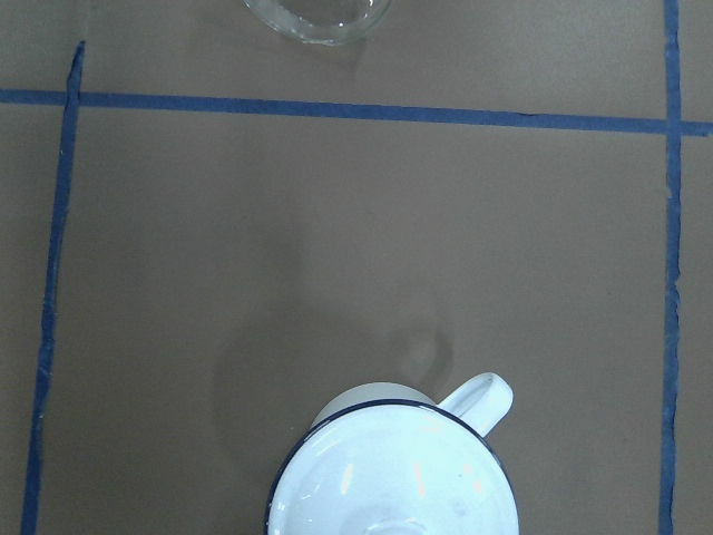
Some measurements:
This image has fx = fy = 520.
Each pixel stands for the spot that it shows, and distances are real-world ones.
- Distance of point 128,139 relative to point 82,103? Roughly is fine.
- Looks like 4 cm.
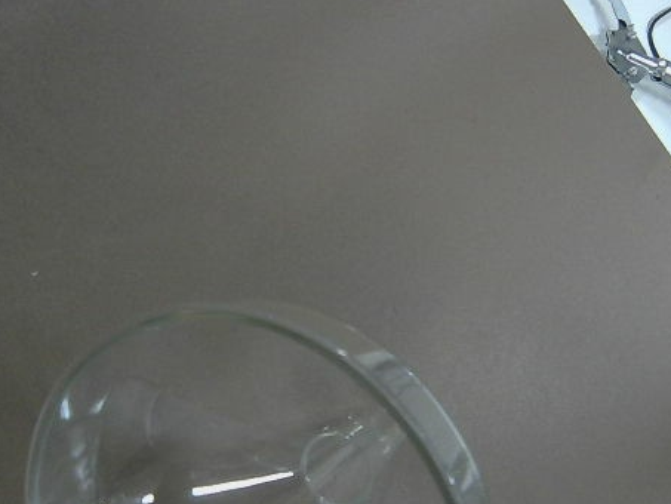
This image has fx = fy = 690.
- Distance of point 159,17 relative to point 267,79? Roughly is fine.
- Looks like 4 cm.
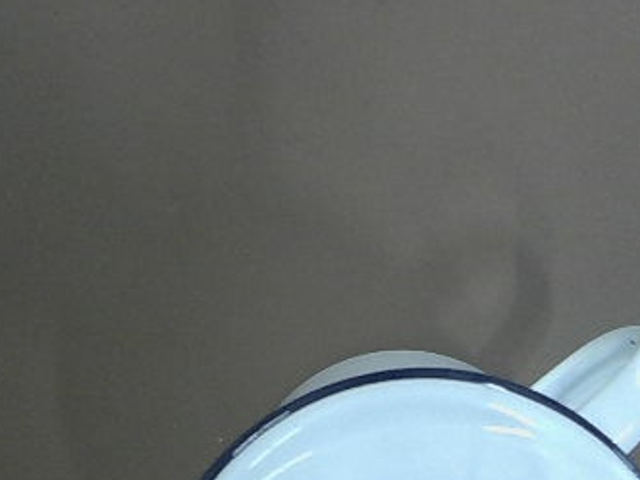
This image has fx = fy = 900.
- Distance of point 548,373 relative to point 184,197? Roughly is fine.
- Looks like 12 cm.
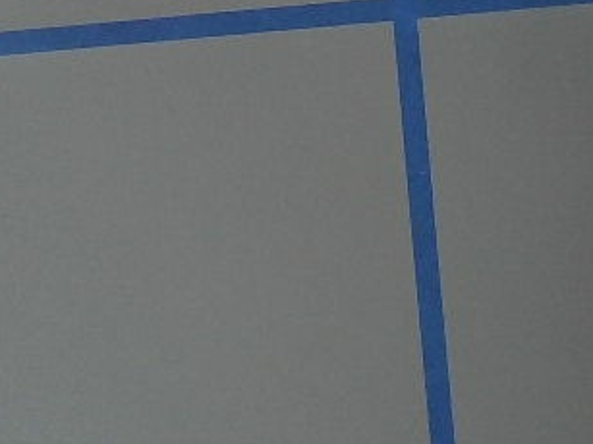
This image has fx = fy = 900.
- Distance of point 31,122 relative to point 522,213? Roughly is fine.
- Looks like 20 cm.
